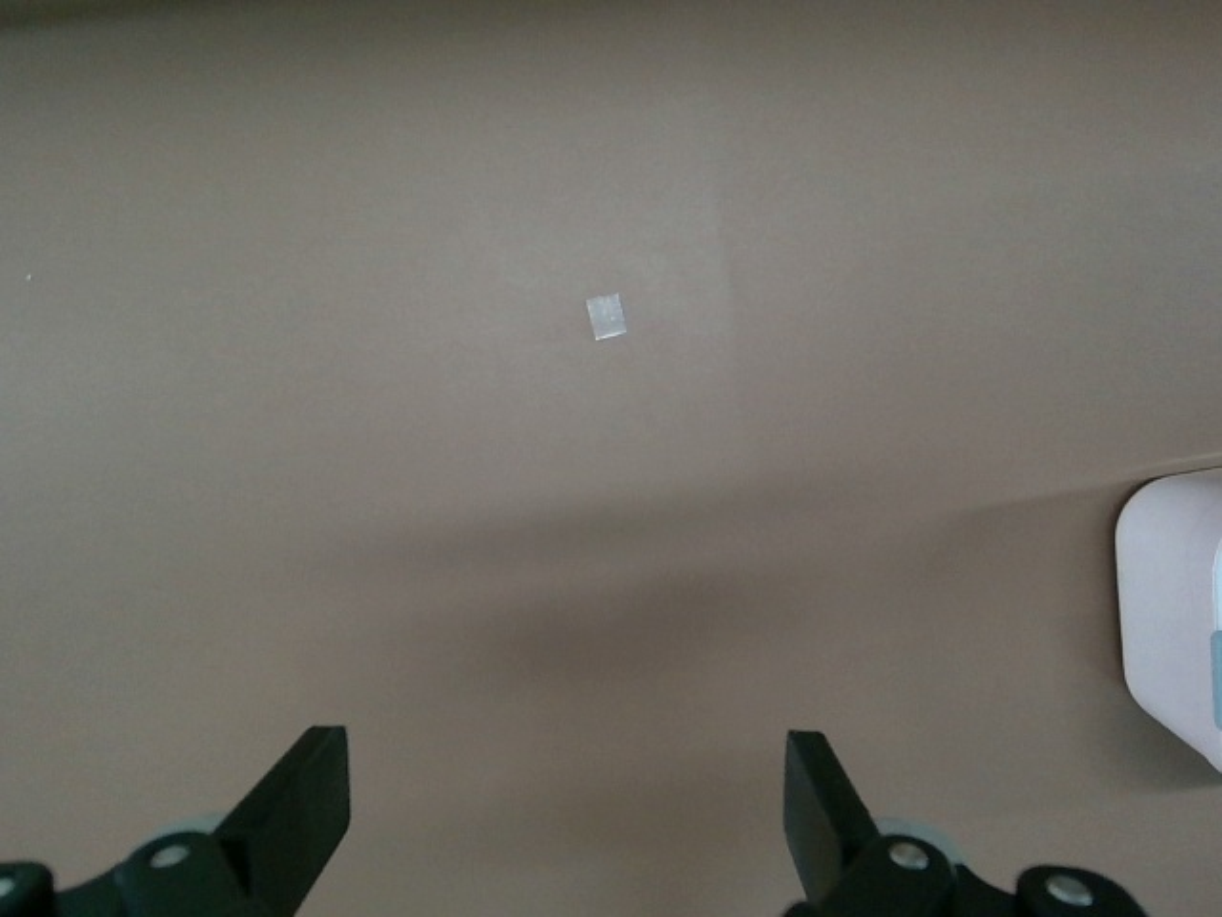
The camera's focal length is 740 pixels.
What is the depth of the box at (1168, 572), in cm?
53.7
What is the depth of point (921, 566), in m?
0.573
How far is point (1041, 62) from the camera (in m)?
0.520
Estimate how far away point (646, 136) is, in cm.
52.4
